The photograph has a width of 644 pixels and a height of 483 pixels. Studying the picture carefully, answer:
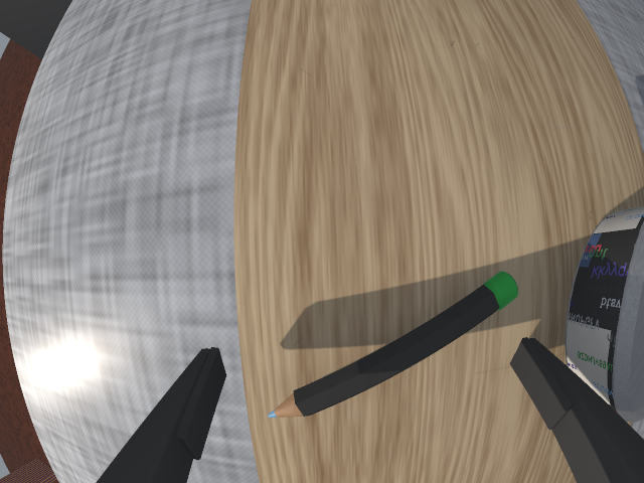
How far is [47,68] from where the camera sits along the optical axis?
0.369 feet

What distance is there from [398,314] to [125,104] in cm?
14.5

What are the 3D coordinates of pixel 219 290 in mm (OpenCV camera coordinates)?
(-34, 16, 91)

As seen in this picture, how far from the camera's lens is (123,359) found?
3.66 inches

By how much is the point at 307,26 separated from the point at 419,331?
12.0 centimetres

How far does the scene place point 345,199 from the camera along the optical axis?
8.8cm

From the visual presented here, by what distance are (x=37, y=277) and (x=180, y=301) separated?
4.12 inches

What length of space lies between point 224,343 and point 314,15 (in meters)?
0.13

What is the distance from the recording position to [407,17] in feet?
0.30

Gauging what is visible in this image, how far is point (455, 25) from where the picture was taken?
0.09 m

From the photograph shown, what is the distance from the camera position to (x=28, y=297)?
0.10m

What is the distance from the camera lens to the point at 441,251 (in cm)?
8.5

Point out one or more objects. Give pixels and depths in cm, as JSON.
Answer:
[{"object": "pencil", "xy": [401, 350], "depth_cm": 7.5}]

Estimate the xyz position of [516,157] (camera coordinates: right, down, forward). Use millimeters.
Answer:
(71, -31, 84)

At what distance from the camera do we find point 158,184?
3.77 inches
